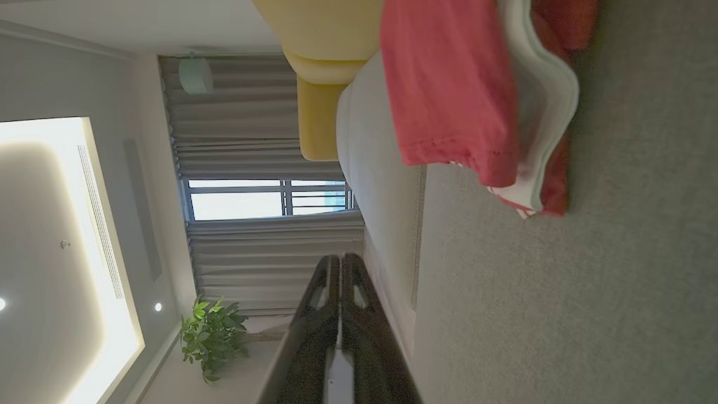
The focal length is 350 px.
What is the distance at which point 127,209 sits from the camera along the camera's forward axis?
3.161m

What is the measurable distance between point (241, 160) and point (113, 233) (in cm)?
141.8

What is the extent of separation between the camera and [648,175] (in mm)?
130

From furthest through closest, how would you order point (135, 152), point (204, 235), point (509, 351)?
point (204, 235) → point (135, 152) → point (509, 351)

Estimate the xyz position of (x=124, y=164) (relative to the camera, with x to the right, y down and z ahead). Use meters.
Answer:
(-2.211, -0.355, 3.135)

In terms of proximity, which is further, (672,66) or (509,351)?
(509,351)

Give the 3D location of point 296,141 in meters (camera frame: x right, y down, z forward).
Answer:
(-0.669, -0.634, 3.704)

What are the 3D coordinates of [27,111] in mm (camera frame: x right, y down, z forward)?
(-2139, -594, 2092)

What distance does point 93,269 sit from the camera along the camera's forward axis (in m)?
2.784

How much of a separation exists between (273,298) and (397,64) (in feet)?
13.989

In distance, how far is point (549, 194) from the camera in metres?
0.164

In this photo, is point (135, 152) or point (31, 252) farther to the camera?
point (135, 152)

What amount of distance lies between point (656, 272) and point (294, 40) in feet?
3.756

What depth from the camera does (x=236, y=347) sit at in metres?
3.368

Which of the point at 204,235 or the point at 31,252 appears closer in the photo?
the point at 31,252

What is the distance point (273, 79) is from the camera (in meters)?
3.534

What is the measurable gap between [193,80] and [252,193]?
135.3 centimetres

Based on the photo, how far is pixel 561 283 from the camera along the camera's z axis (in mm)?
167

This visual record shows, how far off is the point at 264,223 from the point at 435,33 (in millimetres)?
3916

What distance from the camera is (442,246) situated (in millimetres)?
320

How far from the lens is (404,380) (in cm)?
6.2

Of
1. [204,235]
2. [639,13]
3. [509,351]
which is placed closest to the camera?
[639,13]

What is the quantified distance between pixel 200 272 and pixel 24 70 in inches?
100.21
